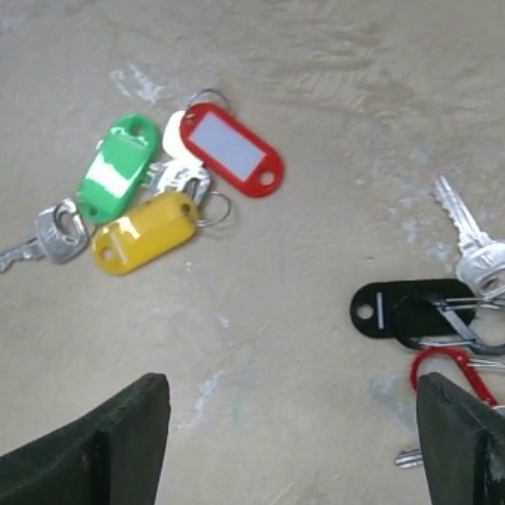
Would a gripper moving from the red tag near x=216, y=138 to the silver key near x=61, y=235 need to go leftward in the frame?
yes
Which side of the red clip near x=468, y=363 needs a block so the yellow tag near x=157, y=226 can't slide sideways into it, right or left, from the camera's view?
left
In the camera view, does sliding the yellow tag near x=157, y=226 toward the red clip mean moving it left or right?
right
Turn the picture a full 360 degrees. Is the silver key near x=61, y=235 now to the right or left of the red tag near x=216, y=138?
left
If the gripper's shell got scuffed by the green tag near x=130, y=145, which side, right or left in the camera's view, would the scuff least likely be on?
right
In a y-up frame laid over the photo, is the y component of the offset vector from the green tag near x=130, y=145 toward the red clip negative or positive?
negative
